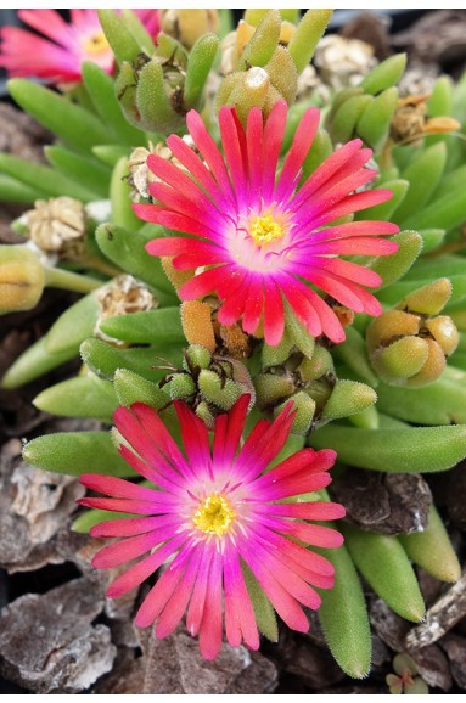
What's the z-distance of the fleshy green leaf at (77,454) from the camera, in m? 0.200 m.
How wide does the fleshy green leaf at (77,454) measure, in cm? 0.7 cm.
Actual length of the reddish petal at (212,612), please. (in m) 0.015 m.
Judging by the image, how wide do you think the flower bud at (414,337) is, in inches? 0.5 in.
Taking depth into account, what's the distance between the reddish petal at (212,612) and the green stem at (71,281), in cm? 7.4 cm.
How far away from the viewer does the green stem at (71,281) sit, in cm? 22.8 cm.
